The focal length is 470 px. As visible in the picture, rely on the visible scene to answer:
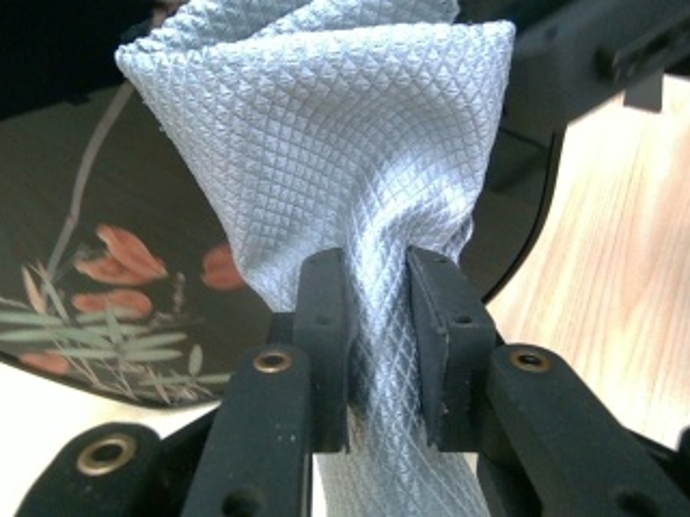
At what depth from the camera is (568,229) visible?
0.772 ft

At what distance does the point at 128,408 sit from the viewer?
0.189m

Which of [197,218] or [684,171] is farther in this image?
[684,171]

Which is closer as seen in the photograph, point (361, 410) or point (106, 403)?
point (361, 410)

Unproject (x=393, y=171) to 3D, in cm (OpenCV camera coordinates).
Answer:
(1.0, -1.7, 9.3)

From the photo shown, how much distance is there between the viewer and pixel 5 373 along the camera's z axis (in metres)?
0.196

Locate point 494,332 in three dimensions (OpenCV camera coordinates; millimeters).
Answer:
(23, 11, 72)

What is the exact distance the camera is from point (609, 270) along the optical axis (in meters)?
0.223

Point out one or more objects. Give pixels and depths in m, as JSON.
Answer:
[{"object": "bunched grey cloth", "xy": [324, 130], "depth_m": 0.086}, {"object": "black lacquer tray", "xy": [14, 248], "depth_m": 0.116}]

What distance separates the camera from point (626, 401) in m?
0.190

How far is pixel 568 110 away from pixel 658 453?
0.074 metres

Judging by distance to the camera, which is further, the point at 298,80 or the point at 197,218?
the point at 197,218

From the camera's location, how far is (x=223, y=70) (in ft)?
0.246

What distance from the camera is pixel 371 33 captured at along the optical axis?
7.9cm

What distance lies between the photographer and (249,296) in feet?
0.476

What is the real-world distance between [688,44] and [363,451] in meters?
0.104

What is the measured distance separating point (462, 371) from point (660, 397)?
16.5 centimetres

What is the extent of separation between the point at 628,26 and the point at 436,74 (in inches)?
1.77
